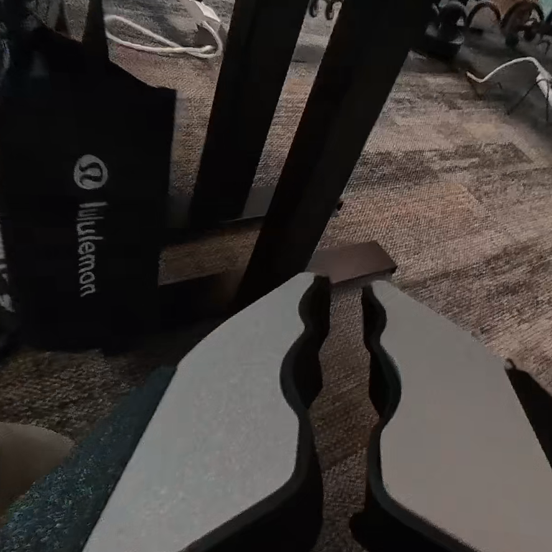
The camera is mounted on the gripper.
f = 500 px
What's the depth to the surface at (455, 75)?
Answer: ~200 centimetres.
What's the depth to the surface at (270, 166)?
Answer: ~113 centimetres.
What's the depth to the surface at (208, 526)?
Answer: ~7 centimetres.
What's the depth to the surface at (302, 388)?
Answer: ~10 centimetres.
What's the depth to the surface at (441, 401)?
Answer: ~8 centimetres.
